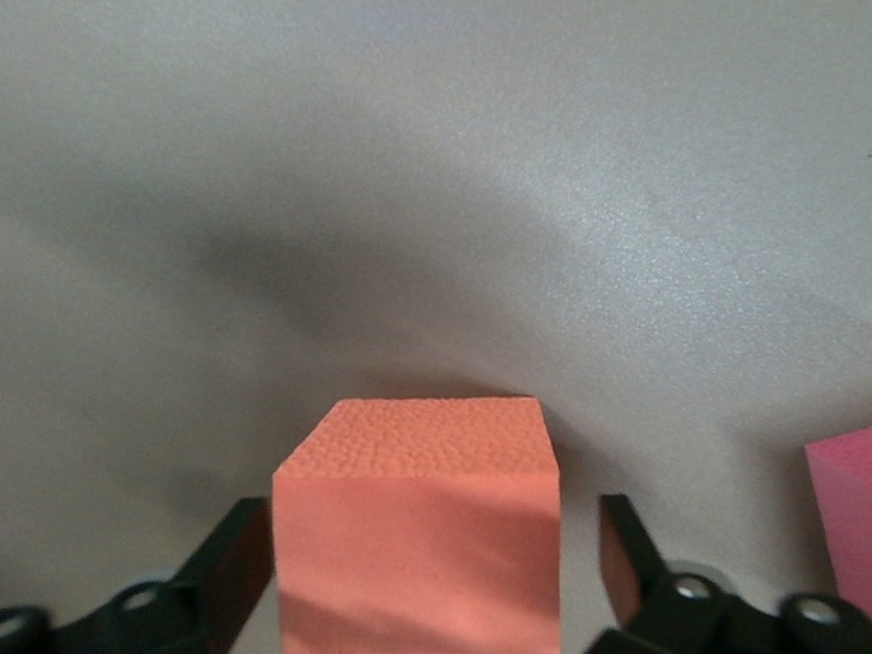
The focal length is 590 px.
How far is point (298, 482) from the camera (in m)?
0.113
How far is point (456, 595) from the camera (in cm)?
11.4
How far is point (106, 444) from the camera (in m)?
0.174
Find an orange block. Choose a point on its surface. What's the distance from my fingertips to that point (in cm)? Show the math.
Where the fingertips would meet: pixel (436, 506), depth ≈ 16.4 cm
Orange block: pixel (418, 509), depth ≈ 11.3 cm
Ahead = object depth − fingertip depth = 11.3 − 16.4 = -5.1 cm
Right of the fingertips ≈ 0.0 cm
Down from the fingertips ≈ -1.8 cm
Distance = √(ahead² + right² + down²) = √((-5.1)² + 0.0² + (-1.8)²) = 5.4 cm
